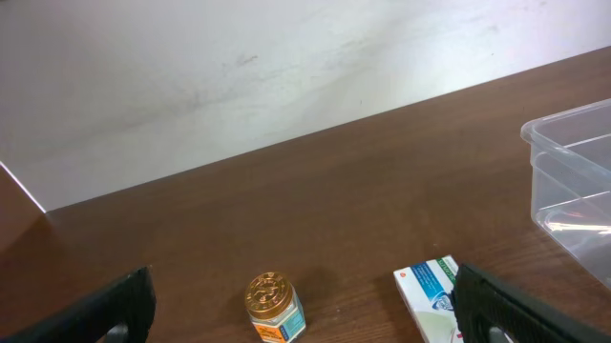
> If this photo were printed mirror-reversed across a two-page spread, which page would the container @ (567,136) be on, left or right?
left
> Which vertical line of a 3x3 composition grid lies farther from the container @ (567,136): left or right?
left
